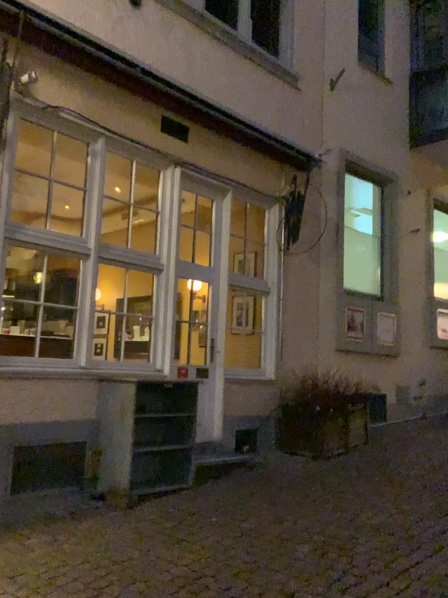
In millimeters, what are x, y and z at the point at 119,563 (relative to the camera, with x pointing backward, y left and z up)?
(-3579, 586, -1483)

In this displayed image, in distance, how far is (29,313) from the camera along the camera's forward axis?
4.66 metres

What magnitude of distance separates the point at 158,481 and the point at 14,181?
2525mm

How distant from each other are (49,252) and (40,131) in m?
0.97

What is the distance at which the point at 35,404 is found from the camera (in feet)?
15.1

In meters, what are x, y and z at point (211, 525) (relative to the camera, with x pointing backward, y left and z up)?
(-4.23, 0.09, -1.50)

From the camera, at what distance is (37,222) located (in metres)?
4.84

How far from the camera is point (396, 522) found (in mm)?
4271

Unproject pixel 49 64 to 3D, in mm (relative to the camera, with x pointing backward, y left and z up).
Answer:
(-4683, 1339, 1804)

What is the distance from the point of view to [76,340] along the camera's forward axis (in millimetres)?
4879

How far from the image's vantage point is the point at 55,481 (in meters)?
4.67

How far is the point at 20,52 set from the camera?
177 inches

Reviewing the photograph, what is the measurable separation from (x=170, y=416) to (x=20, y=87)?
9.01ft

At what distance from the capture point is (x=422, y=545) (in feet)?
12.6

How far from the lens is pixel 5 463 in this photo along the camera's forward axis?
4294mm
